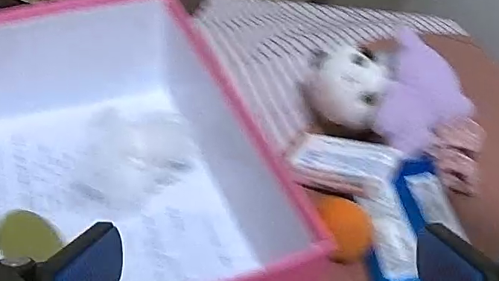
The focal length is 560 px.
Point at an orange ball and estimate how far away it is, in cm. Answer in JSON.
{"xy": [346, 226], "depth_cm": 35.8}
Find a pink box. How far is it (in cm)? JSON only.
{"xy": [251, 130], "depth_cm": 32.2}
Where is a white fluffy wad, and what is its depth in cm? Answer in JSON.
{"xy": [138, 151], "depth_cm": 37.9}
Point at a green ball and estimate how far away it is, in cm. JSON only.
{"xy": [24, 235], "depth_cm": 33.5}
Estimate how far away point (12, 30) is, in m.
0.41
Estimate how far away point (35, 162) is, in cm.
41.9
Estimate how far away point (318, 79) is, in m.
0.46
